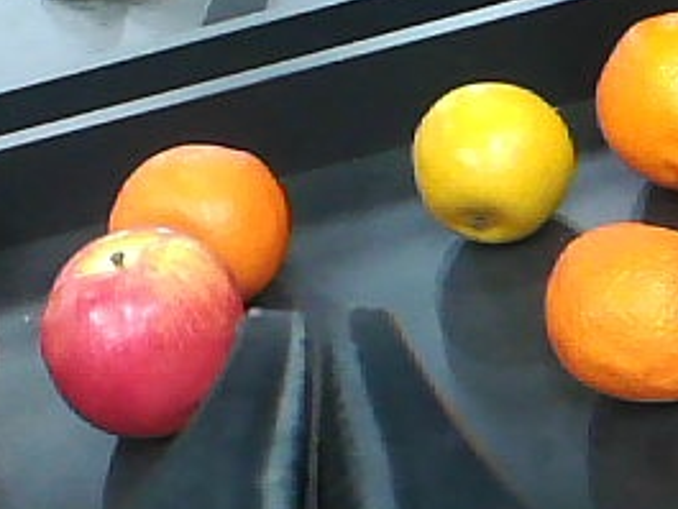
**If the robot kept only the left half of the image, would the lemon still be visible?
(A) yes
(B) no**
B

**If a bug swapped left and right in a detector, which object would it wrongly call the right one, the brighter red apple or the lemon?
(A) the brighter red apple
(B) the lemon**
A

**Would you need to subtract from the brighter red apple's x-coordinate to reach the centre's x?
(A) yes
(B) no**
B

